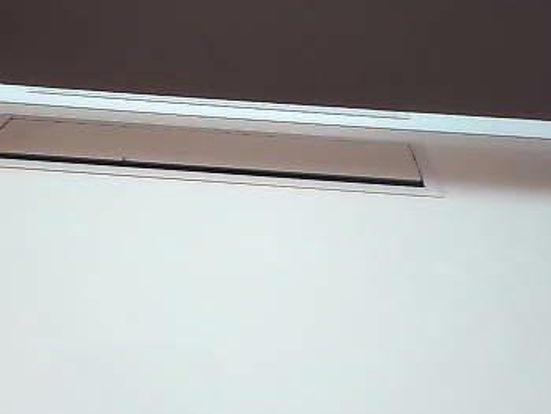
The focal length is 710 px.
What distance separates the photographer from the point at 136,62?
669 mm

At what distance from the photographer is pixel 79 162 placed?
1.921ft

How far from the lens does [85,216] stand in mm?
502

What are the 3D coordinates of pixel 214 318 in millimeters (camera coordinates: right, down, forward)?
(-34, 63, 403)

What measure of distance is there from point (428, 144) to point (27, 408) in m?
0.45

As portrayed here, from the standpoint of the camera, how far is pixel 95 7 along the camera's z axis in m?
0.65

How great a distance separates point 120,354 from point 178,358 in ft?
0.10

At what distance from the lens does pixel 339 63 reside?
0.66 metres

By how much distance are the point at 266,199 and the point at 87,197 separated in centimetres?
13.4

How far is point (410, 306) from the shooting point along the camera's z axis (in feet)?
1.40

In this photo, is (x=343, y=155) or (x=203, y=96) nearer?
(x=343, y=155)

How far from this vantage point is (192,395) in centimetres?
34.6

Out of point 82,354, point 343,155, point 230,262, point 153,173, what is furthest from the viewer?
point 343,155

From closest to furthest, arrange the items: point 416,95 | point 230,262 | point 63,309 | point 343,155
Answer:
1. point 63,309
2. point 230,262
3. point 343,155
4. point 416,95

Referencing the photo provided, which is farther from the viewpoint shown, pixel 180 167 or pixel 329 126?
pixel 329 126

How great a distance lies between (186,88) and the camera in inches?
26.80

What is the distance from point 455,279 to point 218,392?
0.18 meters

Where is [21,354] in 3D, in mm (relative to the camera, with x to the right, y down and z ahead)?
(-129, 75, 367)

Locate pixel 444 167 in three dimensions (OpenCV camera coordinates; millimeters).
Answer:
(147, -34, 622)

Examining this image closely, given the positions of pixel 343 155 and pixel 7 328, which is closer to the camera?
pixel 7 328

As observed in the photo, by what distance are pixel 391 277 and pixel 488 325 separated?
0.07 m

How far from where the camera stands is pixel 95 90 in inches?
26.91

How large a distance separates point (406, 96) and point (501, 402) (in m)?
0.38
